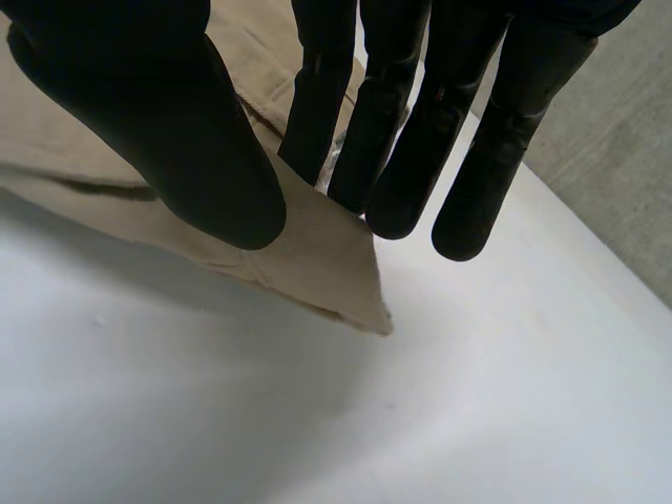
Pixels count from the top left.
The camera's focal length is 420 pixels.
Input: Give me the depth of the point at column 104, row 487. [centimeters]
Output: about 11.3 centimeters
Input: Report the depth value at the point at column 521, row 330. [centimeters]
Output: about 26.8 centimeters
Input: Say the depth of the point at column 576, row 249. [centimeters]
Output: about 47.5 centimeters
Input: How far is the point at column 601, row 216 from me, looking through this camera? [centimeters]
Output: about 56.9 centimeters
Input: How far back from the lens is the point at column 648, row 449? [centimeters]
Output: about 24.7 centimeters
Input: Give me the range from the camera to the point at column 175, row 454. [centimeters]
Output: about 12.5 centimeters
